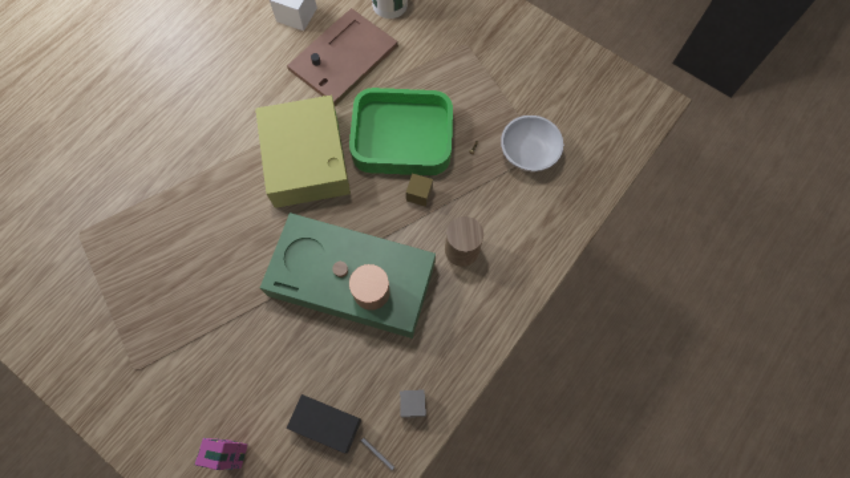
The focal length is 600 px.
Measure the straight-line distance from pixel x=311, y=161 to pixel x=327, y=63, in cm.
18.3 cm
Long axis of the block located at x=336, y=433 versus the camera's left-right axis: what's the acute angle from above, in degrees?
21°
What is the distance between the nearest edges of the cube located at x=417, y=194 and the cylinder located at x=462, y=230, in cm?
5.3 cm
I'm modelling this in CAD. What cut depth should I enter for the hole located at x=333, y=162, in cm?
0.3 cm
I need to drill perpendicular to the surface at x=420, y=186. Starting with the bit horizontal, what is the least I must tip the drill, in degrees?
90°
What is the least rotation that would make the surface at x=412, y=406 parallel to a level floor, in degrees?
0°
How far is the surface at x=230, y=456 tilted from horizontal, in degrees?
90°
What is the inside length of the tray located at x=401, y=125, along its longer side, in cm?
12.3 cm
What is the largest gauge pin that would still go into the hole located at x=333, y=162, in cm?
1.5 cm
